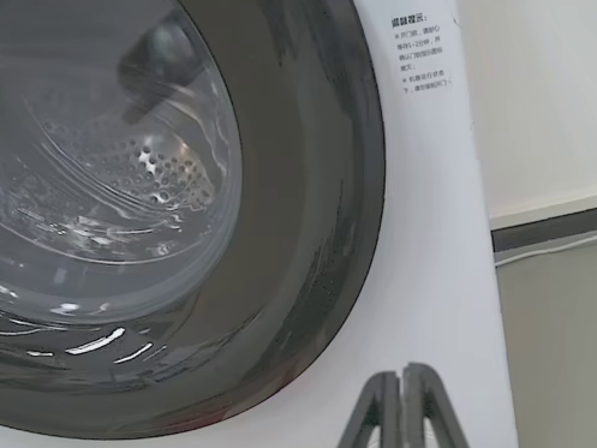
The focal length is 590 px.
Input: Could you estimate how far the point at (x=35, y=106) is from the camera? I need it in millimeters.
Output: 455
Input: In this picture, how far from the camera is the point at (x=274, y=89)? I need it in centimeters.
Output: 36.1
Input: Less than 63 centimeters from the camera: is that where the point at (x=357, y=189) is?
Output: yes
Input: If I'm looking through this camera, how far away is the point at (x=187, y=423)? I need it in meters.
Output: 0.498
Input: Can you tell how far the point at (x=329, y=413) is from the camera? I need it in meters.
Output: 0.522
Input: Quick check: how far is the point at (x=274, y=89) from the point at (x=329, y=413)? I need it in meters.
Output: 0.299
